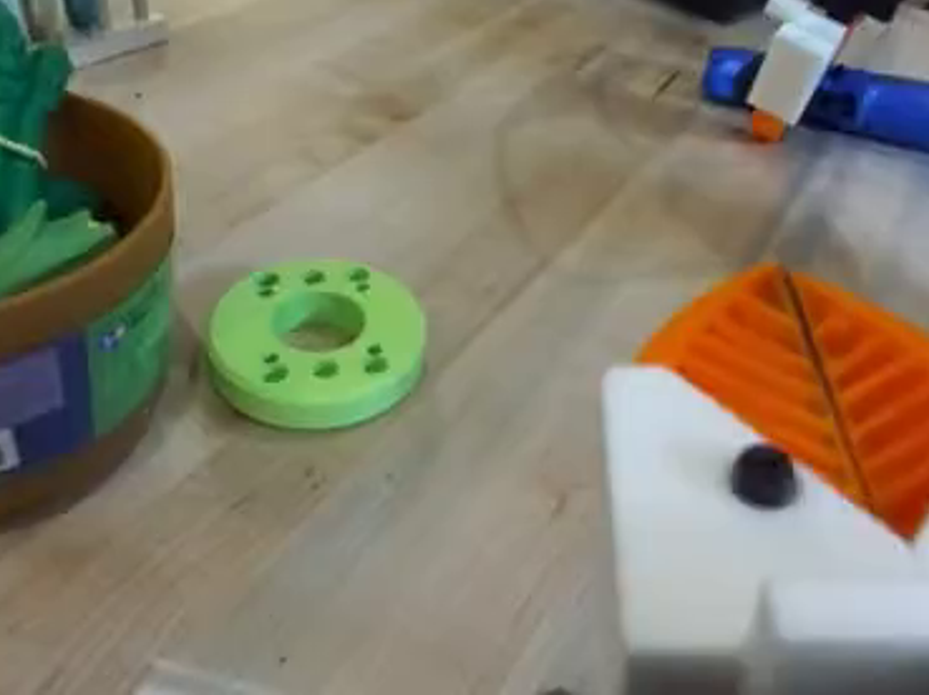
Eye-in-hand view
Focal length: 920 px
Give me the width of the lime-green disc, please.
3.3 inches
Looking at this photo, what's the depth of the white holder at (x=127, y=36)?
22.6 inches
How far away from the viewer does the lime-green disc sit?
15.7 inches
